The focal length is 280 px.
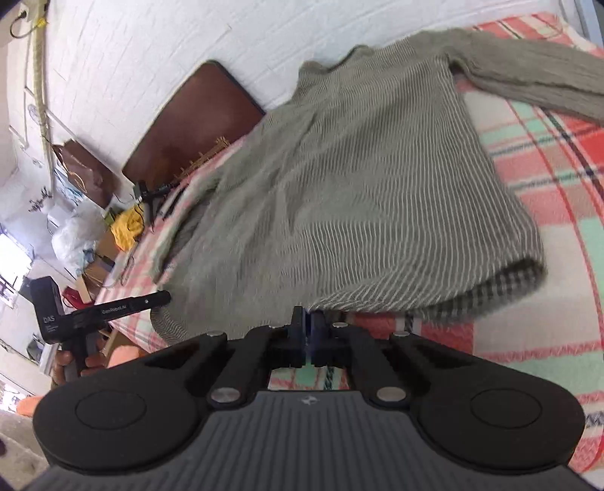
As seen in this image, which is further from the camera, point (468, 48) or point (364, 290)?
point (468, 48)

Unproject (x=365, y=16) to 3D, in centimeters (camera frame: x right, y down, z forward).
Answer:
(11.3, -47.3, 42.1)

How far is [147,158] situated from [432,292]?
3.848 ft

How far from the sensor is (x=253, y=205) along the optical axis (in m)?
0.404

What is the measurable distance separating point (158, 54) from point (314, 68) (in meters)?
0.470

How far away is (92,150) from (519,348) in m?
1.603

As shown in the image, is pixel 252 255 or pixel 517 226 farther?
pixel 252 255

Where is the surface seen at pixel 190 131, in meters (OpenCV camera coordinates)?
(-0.391, -0.385, 0.805)

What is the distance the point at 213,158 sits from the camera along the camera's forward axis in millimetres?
857

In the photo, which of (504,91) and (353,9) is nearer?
(504,91)

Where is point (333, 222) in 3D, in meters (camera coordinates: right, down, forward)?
(0.022, -0.024, 0.261)

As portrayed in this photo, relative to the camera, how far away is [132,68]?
61.4cm

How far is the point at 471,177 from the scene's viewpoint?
18.8 centimetres

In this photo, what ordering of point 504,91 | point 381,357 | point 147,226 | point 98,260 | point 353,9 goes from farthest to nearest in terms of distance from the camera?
point 98,260
point 147,226
point 353,9
point 504,91
point 381,357

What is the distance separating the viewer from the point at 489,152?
200 millimetres

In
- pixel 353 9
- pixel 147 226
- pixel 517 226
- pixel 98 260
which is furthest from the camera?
pixel 98 260

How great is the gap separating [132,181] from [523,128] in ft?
4.823

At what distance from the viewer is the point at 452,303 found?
153 mm

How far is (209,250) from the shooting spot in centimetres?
39.9

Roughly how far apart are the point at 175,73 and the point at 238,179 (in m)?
0.466

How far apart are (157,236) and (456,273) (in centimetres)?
87.0

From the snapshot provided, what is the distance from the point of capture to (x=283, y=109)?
54.4cm

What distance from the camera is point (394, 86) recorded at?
31.9 cm
